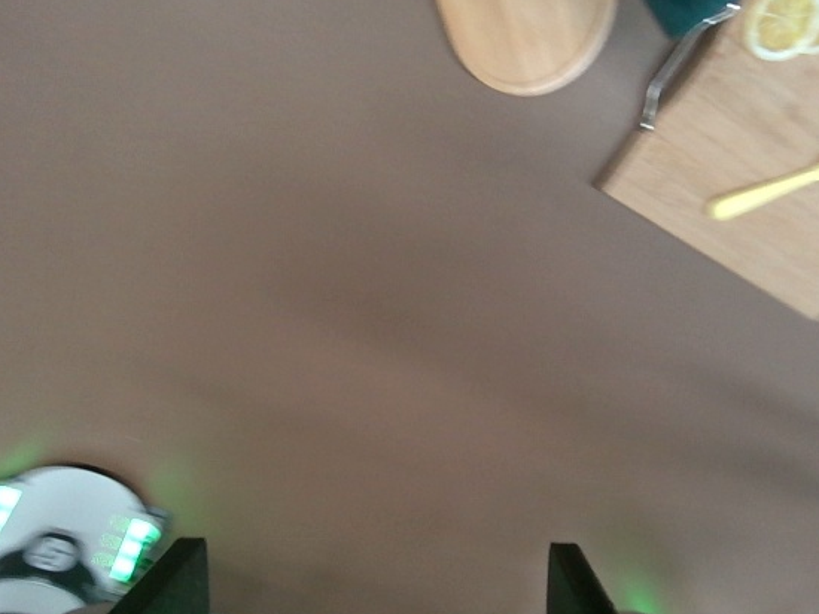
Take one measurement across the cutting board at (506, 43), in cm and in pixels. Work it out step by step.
True size ≈ 12.6 cm
Endpoints: (451, 43), (602, 43)
Apparent size = 602 − 451 = 151 px
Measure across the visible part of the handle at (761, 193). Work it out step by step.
True size ≈ 10.4 cm
Endpoints: (708, 213), (814, 174)
Apparent size = √((814 − 708)² + (213 − 174)²) = 113 px
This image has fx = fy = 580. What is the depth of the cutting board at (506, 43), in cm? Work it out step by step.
Distance = focal length × true size / apparent size = 580 × 12.6 / 151 = 48.4 cm
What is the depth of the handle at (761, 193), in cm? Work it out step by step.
Distance = focal length × true size / apparent size = 580 × 10.4 / 113 = 53.4 cm
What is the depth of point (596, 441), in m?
0.75
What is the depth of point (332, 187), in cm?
52.6
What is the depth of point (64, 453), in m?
0.67
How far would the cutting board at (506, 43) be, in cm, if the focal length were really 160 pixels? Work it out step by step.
Distance = focal length × true size / apparent size = 160 × 12.6 / 151 = 13.4 cm
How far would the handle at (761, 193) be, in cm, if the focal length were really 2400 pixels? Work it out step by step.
Distance = focal length × true size / apparent size = 2400 × 10.4 / 113 = 220.9 cm
